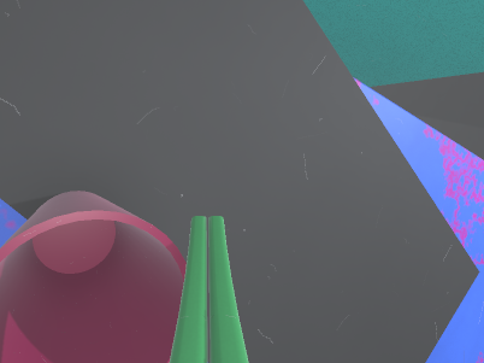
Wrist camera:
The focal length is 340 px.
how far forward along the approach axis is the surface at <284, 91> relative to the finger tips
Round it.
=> 14 centimeters
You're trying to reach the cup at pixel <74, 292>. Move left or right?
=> Left
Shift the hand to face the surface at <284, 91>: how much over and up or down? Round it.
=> 6 centimeters to the right, 2 centimeters up
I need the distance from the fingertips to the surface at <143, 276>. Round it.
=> 5 centimeters
